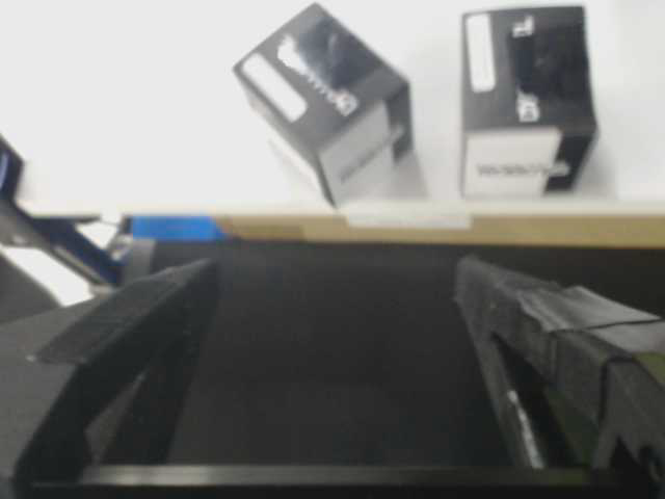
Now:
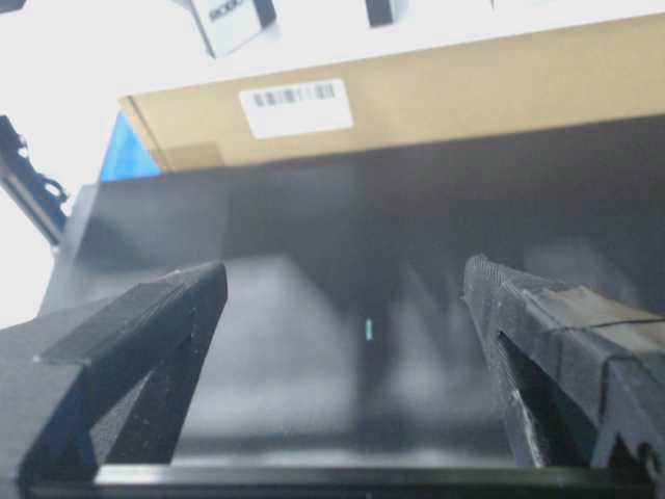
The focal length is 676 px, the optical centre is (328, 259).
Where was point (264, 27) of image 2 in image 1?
[396, 161]
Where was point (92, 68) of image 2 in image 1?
[166, 173]
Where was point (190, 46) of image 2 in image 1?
[298, 173]
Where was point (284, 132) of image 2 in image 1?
[384, 226]
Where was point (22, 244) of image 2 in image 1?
[54, 276]
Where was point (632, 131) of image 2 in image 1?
out of view
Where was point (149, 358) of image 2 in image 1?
on the gripper
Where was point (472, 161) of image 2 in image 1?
[600, 284]
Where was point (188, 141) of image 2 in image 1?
[267, 223]
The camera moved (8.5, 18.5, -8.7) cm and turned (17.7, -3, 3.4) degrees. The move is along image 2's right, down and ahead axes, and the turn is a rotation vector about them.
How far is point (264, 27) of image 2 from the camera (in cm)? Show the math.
In image 1: (396, 161)
Lens distortion: small
Without the rotation = (396, 161) rotated by (-17.7, 3, -3.4) degrees = (433, 366)
Disparity in y = 366 - 27 = 339 px
Pixels from centre = 366 - 259 = 107 px
Depth = (focal length * move down - pixels from centre * move ahead) / disparity = (676 * 18.5 - 107 * (-8.7)) / 339 = (12506 - (-930.9)) / 339 = 13436.9 / 339 = 39.6 cm
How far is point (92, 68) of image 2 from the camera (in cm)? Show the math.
In image 1: (166, 173)
Lens distortion: small
Without the rotation = (166, 173) rotated by (-17.7, 3, -3.4) degrees = (203, 392)
Disparity in y = 392 - 68 = 324 px
Pixels from centre = 392 - 259 = 133 px
Depth = (focal length * move down - pixels from centre * move ahead) / disparity = (676 * 18.5 - 133 * (-8.7)) / 324 = (12506 - (-1157.1)) / 324 = 13663.1 / 324 = 42.2 cm
